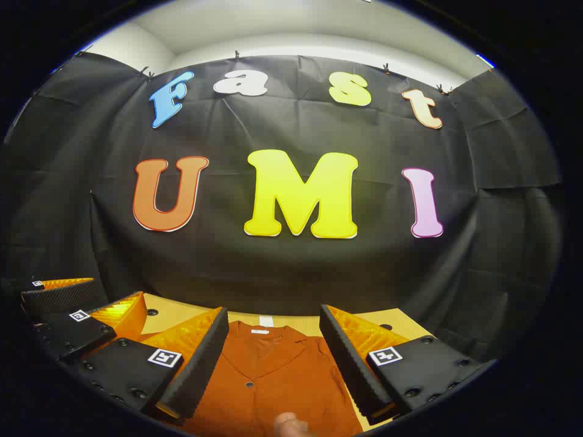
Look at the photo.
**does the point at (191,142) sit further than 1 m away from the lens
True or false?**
false

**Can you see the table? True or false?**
true

